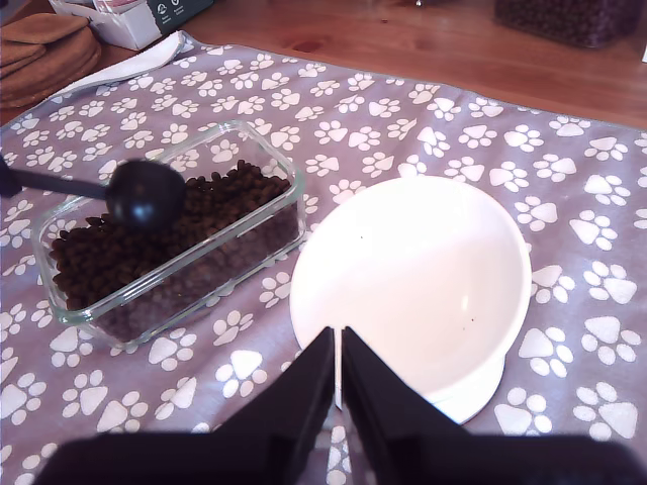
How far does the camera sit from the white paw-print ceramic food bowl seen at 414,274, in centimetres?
~27.7 centimetres
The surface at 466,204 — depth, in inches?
~10.1 inches
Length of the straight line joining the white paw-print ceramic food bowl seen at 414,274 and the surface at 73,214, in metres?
~0.266 metres
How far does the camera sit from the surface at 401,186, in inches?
~10.8 inches
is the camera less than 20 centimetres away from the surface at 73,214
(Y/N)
N
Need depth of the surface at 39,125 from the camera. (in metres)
~0.558 metres
